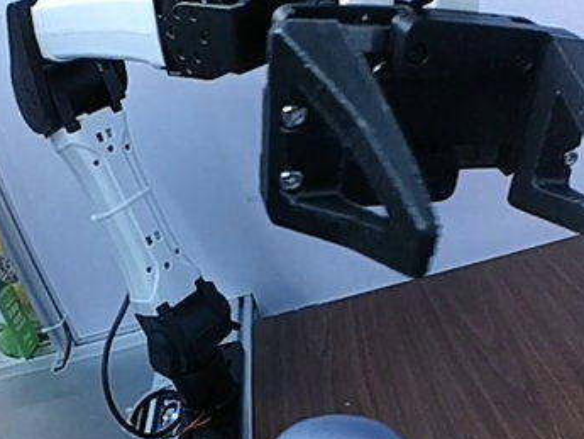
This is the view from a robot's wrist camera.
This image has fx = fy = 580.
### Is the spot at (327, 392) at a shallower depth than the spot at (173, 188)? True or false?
true

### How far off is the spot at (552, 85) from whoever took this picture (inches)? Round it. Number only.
7

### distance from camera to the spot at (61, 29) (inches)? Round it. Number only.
16

